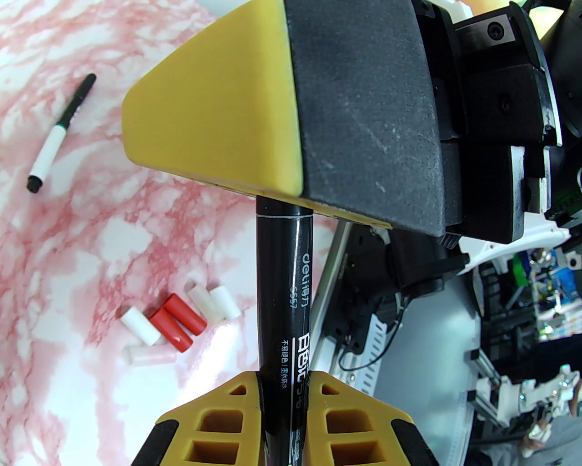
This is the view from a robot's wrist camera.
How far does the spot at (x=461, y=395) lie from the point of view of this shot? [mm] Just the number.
512
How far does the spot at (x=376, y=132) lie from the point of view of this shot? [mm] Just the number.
49
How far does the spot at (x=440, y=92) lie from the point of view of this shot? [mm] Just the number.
63
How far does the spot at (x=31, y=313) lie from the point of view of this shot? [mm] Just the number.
158
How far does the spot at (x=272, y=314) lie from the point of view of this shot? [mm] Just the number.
81
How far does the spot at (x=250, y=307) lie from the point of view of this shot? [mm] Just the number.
288
